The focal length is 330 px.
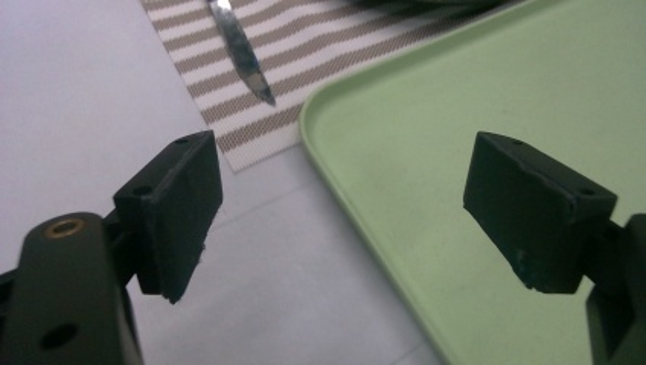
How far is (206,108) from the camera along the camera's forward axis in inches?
7.77

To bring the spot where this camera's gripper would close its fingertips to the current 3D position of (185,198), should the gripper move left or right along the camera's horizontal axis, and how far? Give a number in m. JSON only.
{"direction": "left", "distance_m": 0.039}

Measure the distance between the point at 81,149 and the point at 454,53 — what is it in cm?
23.2

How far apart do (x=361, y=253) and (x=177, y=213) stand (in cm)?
10.3

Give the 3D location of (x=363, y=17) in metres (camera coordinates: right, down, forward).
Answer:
(0.030, -0.122, 0.242)

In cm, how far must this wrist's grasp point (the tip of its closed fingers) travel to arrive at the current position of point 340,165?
7.4

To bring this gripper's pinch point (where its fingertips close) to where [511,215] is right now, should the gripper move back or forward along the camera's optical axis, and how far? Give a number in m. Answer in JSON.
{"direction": "back", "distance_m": 0.020}

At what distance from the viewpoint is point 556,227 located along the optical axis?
0.073m

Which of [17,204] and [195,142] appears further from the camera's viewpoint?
[17,204]

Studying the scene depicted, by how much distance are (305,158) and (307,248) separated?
5.1 cm

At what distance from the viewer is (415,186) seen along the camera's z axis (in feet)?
0.578

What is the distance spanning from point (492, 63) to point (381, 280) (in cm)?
15.8

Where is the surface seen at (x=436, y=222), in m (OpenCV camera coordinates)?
(0.057, 0.020, 0.167)

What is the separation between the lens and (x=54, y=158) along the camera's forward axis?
0.587 ft

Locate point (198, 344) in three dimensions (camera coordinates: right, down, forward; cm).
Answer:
(-5.3, 6.9, 14.1)

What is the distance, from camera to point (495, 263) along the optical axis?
0.522 feet

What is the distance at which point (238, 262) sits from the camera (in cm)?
15.7

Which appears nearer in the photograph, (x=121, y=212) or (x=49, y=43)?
(x=121, y=212)

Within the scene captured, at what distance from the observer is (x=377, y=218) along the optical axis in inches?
6.62

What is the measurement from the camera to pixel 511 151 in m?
0.088

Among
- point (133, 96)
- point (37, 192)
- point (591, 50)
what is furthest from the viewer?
point (591, 50)

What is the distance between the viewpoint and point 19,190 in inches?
6.69

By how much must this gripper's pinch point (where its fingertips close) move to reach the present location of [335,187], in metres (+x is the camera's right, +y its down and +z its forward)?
(0.002, 0.007, 0.056)

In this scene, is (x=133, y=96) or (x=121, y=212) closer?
(x=121, y=212)

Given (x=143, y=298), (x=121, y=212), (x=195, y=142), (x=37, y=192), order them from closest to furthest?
(x=121, y=212), (x=195, y=142), (x=143, y=298), (x=37, y=192)

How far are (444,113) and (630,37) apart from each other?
16.4 centimetres

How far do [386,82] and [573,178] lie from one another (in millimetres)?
146
